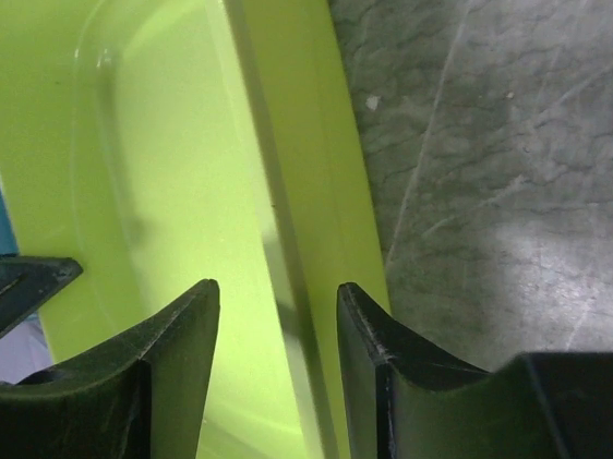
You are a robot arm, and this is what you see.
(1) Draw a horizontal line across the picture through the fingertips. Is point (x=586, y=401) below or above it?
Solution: below
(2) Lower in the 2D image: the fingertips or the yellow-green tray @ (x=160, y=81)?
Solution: the fingertips
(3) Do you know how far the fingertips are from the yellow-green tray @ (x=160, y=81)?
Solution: 20.2 centimetres
